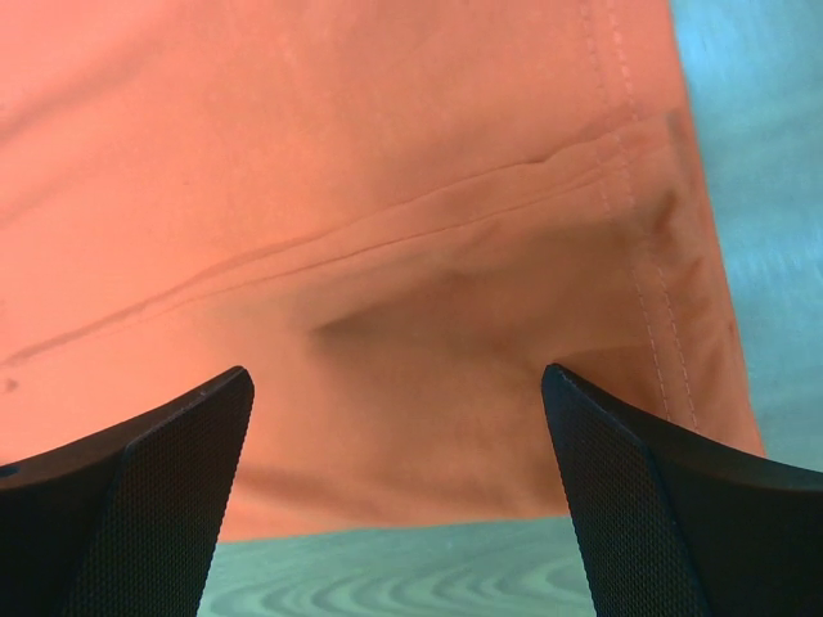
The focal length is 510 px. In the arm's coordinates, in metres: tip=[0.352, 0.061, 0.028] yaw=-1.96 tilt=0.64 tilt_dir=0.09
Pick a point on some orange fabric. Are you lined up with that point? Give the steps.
Orange fabric: pixel (395, 206)
Going straight down, the gripper lands at: (412, 357)
Gap right in the picture ≈ -0.005 m
Gap up in the picture ≈ 0.048 m
Picture right, in the arm's axes = (cos(yaw), sin(yaw)) = (cos(-1.96), sin(-1.96)) = (-0.379, -0.925)
Picture up, in the arm's axes = (-sin(yaw), cos(yaw)) = (0.925, -0.379)
Move = gap right * picture right + gap up * picture up = -0.005 * (-0.379, -0.925) + 0.048 * (0.925, -0.379) = (0.046, -0.014) m
New position = tip + move = (0.352, 0.061) + (0.046, -0.014) = (0.398, 0.047) m
Length of the move = sqrt(0.046^2 + (-0.014)^2) = 0.048 m
Lined up (within 0.02 m)? 0.048 >= 0.02, so no
